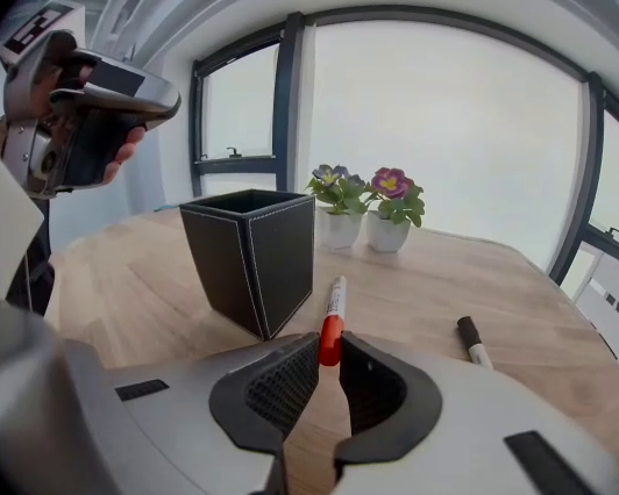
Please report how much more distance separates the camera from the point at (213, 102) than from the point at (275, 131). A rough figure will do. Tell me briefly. by 186 millimetres
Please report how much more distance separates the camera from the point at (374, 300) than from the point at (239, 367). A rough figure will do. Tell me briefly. by 135 millimetres
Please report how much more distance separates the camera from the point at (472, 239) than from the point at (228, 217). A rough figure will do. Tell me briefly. by 292 millimetres
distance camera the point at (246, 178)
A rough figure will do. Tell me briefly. Estimated at 1114 millimetres.
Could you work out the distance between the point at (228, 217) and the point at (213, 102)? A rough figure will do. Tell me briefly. approx 1552 millimetres
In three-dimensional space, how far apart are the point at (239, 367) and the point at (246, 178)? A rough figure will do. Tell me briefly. Best guess: 1235 millimetres.
